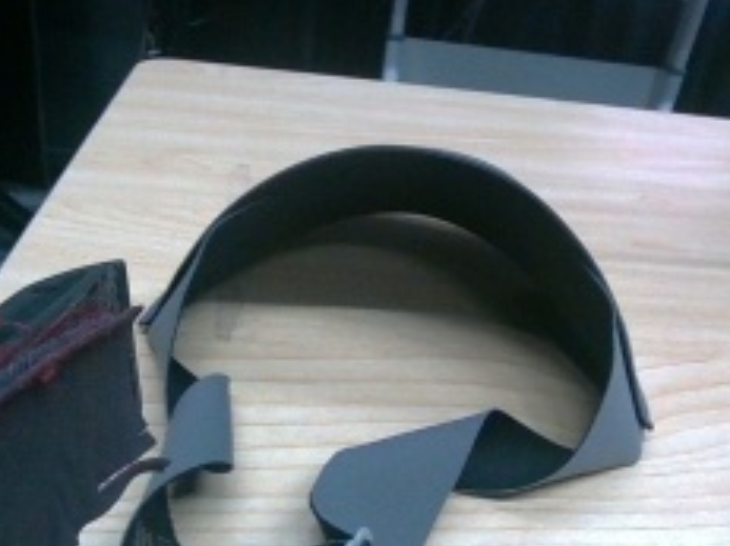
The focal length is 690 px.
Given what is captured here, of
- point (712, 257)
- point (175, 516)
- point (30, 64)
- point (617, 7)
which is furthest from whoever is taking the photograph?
point (617, 7)

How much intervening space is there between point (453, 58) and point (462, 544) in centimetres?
171.6

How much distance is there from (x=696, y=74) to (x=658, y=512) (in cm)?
239.7

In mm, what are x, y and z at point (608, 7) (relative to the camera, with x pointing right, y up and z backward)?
(722, 786, -2000)

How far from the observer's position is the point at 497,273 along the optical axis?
289mm

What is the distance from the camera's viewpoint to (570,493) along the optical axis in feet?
0.62

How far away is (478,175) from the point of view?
0.649ft

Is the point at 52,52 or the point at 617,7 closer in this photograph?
the point at 52,52

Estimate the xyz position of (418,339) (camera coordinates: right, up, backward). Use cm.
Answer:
(1.9, -2.4, -24.5)

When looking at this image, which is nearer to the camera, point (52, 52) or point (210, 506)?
point (210, 506)

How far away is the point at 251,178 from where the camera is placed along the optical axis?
34.3cm

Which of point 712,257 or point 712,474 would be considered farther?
point 712,257

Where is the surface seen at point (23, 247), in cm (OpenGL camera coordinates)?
(-13.0, 1.0, -26.6)

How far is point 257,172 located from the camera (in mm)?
349

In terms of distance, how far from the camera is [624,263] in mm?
312

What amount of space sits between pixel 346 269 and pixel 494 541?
0.13m

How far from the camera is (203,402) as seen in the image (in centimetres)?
18.1

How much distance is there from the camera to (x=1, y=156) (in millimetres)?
1399

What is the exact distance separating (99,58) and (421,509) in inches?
56.55

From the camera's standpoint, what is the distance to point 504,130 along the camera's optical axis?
0.46 metres

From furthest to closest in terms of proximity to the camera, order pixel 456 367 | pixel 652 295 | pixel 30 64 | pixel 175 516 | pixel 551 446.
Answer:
1. pixel 30 64
2. pixel 652 295
3. pixel 456 367
4. pixel 551 446
5. pixel 175 516

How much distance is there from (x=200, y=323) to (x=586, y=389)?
0.437ft

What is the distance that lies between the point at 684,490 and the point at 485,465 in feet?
0.20
